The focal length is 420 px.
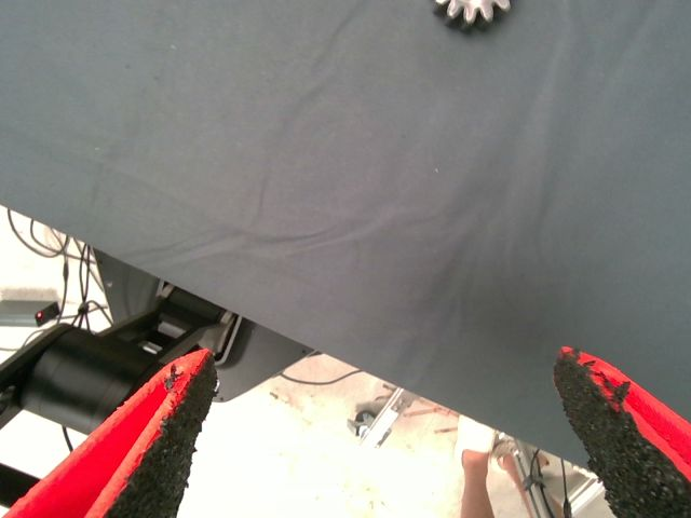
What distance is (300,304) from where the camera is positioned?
31.6cm

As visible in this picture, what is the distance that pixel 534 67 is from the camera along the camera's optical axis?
0.258m

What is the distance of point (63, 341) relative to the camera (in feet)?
1.760

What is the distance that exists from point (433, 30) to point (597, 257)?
19.1 cm

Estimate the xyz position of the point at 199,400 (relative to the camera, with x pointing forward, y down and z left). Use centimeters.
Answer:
(8.7, 3.1, 3.2)

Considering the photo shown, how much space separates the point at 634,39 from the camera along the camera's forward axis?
24.8cm

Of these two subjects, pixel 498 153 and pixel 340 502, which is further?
pixel 340 502

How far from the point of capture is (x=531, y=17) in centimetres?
24.9

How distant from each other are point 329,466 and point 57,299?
3.274 ft

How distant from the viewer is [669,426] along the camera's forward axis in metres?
0.069

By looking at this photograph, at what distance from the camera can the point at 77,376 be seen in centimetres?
51.9

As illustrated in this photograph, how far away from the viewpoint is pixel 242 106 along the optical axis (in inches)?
10.86

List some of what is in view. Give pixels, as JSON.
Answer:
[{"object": "larger gear", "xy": [472, 10]}]

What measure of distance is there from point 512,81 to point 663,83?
91 mm

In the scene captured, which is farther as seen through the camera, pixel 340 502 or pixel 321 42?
pixel 340 502

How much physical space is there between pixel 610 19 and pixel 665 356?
9.53 inches

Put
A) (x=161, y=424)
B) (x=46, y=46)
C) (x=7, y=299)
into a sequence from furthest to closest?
(x=7, y=299), (x=46, y=46), (x=161, y=424)

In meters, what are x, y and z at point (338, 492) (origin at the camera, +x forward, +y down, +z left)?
(1.359, 0.791, 0.046)
